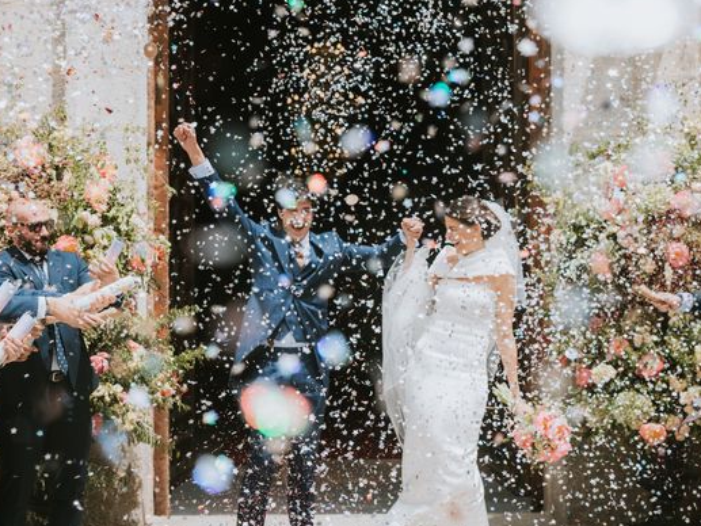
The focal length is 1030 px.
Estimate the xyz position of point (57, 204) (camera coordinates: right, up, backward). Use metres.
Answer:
(-1.56, 0.31, -5.52)

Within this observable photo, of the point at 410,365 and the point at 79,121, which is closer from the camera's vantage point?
the point at 410,365

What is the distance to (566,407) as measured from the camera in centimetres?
578

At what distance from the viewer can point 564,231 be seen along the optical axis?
580 centimetres

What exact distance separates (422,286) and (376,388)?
5.76 meters

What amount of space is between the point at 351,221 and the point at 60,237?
594cm

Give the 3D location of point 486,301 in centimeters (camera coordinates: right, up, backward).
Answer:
(66, -19, -502)

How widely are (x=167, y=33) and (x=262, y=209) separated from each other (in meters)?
4.16

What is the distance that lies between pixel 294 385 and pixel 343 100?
17.7 ft

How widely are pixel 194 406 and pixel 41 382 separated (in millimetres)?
3416

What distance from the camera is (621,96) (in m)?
6.33

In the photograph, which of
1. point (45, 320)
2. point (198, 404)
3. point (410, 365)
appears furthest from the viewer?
point (198, 404)

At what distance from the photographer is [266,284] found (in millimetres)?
5134

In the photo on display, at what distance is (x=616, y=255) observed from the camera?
563 centimetres

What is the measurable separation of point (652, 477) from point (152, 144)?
354 cm

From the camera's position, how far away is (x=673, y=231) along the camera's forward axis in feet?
18.2

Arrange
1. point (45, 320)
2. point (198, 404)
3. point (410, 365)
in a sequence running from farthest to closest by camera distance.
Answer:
point (198, 404) → point (410, 365) → point (45, 320)

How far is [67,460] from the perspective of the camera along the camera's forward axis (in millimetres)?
4835

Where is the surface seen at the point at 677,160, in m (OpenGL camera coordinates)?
(1.83, 0.57, -5.75)

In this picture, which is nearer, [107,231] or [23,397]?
[23,397]

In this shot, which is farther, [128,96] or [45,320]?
[128,96]

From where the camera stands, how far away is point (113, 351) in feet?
18.2

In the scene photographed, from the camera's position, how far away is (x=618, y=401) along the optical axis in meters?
5.54
